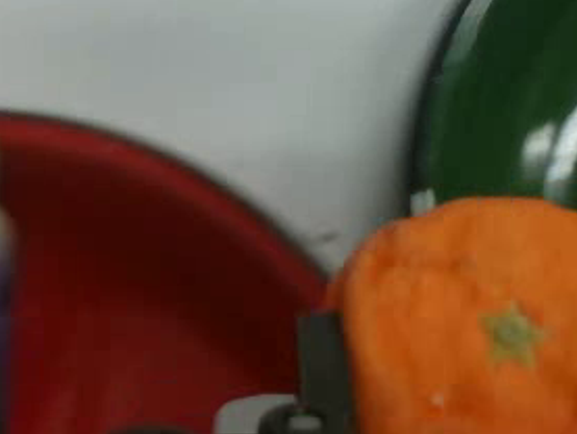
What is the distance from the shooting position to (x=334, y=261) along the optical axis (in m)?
0.303

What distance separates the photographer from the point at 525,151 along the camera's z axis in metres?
0.290

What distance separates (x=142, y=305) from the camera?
0.976 ft

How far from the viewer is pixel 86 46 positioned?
337 mm

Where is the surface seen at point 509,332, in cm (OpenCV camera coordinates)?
(2.9, 1.5, 16.5)

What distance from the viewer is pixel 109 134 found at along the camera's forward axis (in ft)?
0.936

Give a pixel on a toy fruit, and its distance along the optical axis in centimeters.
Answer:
[505, 370], 16.1 centimeters

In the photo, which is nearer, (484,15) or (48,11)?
(484,15)

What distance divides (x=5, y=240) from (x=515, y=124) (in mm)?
119

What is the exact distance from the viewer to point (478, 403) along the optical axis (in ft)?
0.522

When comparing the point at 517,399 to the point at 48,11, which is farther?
the point at 48,11

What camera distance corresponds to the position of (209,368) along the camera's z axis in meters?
0.290

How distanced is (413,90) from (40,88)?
100 mm

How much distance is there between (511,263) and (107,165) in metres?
0.132

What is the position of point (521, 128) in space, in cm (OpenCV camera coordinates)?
(5.4, -2.0, 29.0)

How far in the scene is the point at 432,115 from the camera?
10.85 inches

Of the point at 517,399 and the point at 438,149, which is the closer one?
the point at 517,399
